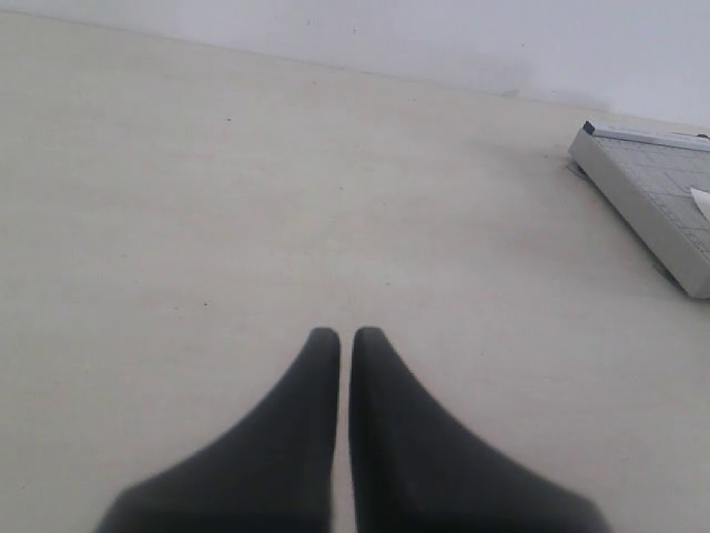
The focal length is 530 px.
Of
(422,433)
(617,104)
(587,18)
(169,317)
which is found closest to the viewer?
(422,433)

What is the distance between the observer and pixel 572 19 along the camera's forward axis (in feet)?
2.13

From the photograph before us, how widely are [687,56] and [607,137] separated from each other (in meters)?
0.25

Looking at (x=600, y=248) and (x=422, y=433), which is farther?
(x=600, y=248)

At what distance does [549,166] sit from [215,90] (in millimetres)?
358

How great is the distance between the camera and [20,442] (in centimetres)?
24.9

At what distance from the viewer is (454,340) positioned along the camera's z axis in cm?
35.3

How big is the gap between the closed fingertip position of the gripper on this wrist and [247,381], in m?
0.19

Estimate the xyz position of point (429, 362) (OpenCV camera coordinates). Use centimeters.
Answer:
(5.2, 7.5, 33.5)

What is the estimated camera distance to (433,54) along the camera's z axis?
657 millimetres

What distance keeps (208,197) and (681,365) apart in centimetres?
36.6

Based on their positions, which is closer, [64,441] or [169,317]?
[64,441]

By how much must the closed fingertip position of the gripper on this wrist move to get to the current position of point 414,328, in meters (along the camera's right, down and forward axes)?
(0.045, 0.028, 0.233)

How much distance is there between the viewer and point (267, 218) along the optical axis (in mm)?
408

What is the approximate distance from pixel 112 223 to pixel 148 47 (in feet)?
0.97

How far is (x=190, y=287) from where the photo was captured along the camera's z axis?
1.116ft

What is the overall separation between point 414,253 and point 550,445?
0.16 m

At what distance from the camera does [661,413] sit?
13.60 inches

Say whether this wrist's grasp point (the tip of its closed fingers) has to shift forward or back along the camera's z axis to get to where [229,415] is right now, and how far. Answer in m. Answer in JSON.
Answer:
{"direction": "forward", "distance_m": 0.159}

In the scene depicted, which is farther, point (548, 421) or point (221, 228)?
point (221, 228)

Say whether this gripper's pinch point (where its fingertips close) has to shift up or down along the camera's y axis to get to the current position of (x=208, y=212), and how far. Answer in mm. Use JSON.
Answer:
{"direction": "up", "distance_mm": 51}

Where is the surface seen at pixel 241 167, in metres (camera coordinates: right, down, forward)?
(-0.089, -0.064, 0.450)

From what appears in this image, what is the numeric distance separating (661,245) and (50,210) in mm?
486

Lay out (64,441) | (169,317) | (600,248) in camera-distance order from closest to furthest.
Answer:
(64,441)
(169,317)
(600,248)

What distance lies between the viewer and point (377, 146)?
52.8 cm

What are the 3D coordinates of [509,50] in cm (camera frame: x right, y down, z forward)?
(20.1, -23.7, 66.5)

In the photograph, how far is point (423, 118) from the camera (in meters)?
0.60
